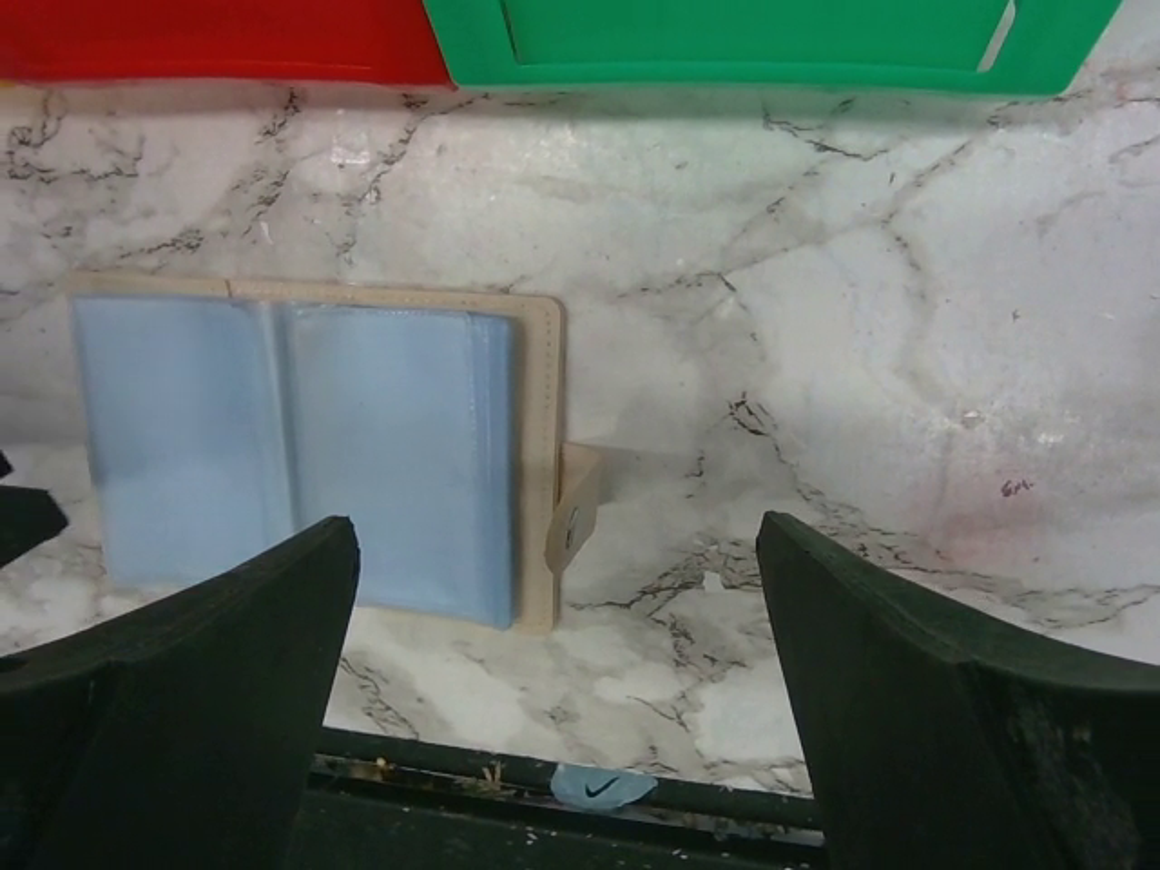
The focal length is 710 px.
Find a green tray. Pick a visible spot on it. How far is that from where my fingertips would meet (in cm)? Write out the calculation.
Where the fingertips would meet: at (555, 533), depth ~ 14.9 cm
Green tray: at (972, 46), depth ~ 12.6 cm
Ahead = object depth - fingertip depth = 12.6 - 14.9 = -2.3 cm
Right of the fingertips ~ 7.5 cm
Down from the fingertips ~ -9.0 cm
Straight-line distance = sqrt(ahead**2 + right**2 + down**2) = sqrt((-2.3)**2 + 7.5**2 + (-9.0)**2) = 11.9 cm
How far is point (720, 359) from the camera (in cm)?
18.8
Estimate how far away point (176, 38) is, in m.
0.15
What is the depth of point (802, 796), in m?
0.22
